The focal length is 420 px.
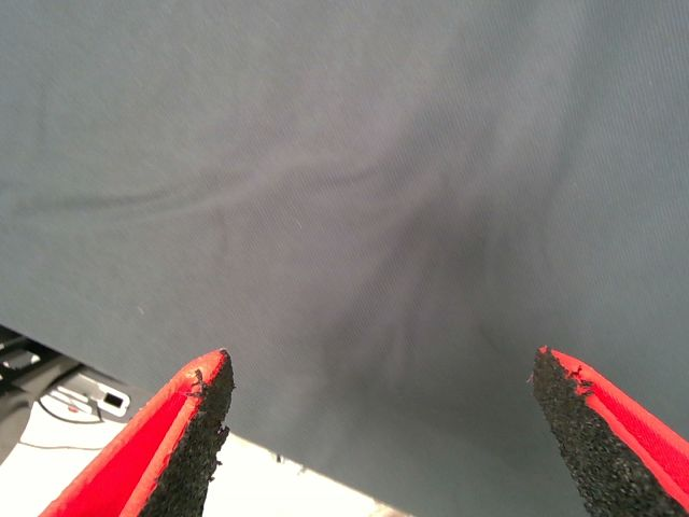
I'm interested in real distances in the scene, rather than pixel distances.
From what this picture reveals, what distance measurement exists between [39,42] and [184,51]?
5.1 cm

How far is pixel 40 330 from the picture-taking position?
0.589 feet

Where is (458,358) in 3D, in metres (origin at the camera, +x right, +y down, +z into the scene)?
(0.047, 0.039, 0.175)

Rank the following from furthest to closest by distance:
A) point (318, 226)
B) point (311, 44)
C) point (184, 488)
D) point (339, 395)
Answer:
point (339, 395)
point (318, 226)
point (311, 44)
point (184, 488)

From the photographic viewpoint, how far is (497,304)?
16.7 cm

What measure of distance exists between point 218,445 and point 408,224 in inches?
4.06

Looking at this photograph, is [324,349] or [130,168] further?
[324,349]

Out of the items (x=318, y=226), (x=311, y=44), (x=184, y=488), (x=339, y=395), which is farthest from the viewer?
(x=339, y=395)

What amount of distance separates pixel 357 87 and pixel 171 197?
0.08 m

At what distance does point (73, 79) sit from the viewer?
5.77 inches

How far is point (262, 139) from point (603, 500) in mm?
140

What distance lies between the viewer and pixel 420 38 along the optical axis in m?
0.14

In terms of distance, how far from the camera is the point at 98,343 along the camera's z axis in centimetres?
18.0

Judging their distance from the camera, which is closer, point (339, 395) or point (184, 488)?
point (184, 488)

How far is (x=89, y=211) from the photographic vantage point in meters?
0.16

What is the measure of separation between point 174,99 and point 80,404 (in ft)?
3.28

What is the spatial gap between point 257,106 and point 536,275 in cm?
12.3

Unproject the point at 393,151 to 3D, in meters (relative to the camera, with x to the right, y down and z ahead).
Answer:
(0.017, -0.042, 0.150)

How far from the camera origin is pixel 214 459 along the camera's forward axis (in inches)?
3.34

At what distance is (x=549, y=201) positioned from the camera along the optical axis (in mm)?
154

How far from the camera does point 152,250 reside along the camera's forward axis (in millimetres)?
166

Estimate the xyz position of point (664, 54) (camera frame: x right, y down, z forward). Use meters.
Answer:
(0.106, -0.071, 0.137)

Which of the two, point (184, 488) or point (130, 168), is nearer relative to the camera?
point (184, 488)
